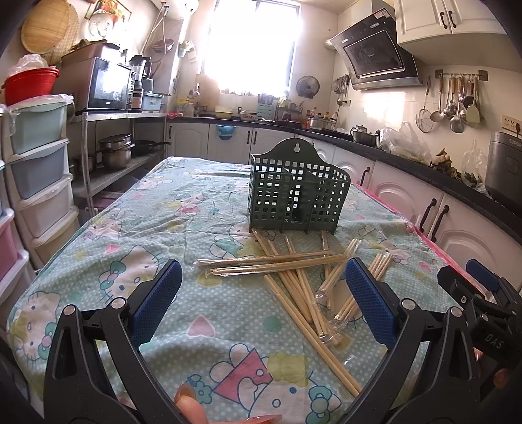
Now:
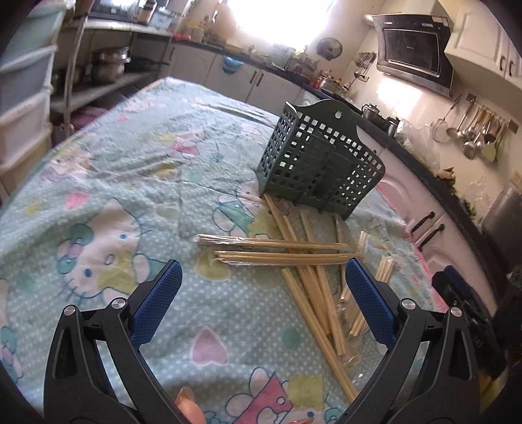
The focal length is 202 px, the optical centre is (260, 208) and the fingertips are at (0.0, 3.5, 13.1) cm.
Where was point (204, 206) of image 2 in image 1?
[203, 243]
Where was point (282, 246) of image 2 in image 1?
[264, 260]
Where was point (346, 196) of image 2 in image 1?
[324, 212]
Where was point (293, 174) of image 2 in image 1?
[270, 208]
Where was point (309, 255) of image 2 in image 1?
[289, 262]
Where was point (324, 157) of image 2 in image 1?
[289, 187]
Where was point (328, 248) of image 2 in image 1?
[310, 255]
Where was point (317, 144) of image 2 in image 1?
[279, 178]
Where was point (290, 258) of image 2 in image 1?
[270, 266]
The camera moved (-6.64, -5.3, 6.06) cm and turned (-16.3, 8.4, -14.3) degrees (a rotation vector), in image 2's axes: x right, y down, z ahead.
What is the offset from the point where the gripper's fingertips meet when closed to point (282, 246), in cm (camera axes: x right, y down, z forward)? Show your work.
Same point in image 1: (264, 260)
Lens distortion: small
Corrected for the turn = (264, 260) rotated by (16.3, -8.4, 14.3) degrees = (229, 198)
Parallax in x = 229 − 282 = -53 px
Pixels from centre = 229 − 260 = -31 px
Depth = (focal length × move right − pixels from centre × move ahead) ÷ parallax = (202 × (-6.64) − (-31) × 6.06) ÷ (-53) = (-1341.28 − (-187.86)) ÷ (-53) = -1153.42 ÷ (-53) = 21.8 cm
Right of the camera = (x − centre x) × depth ÷ focal length = (282 − 260) × 21.8 ÷ 202 = 2.4 cm
Down from the camera = (y − centre y) × depth ÷ focal length = (246 − 208) × 21.8 ÷ 202 = 4.1 cm
Offset = (right, down, depth) − fingertips = (2.4, 4.1, 21.8) − (0.0, 3.5, 13.1) = (2.4, 0.6, 8.7) cm
Is that point where the fingertips would close? no
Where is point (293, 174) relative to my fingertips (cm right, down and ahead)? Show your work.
Same point in image 1: (270, 208)
Lens distortion: small
Corrected for the turn = (270, 208) rotated by (16.3, -8.4, 14.3) degrees = (247, 148)
Parallax in x = 247 − 293 = -46 px
Pixels from centre = 247 − 260 = -13 px
Depth = (focal length × move right − pixels from centre × move ahead) ÷ parallax = (202 × (-6.64) − (-13) × 6.06) ÷ (-46) = (-1341.28 − (-78.78)) ÷ (-46) = -1262.5 ÷ (-46) = 27.4 cm
Right of the camera = (x − centre x) × depth ÷ focal length = (293 − 260) × 27.4 ÷ 202 = 4.5 cm
Down from the camera = (y − centre y) × depth ÷ focal length = (174 − 208) × 27.4 ÷ 202 = -4.6 cm
Offset = (right, down, depth) − fingertips = (4.5, -4.6, 27.4) − (0.0, 3.5, 13.1) = (4.5, -8.1, 14.3) cm
Is that point where the fingertips would close? no
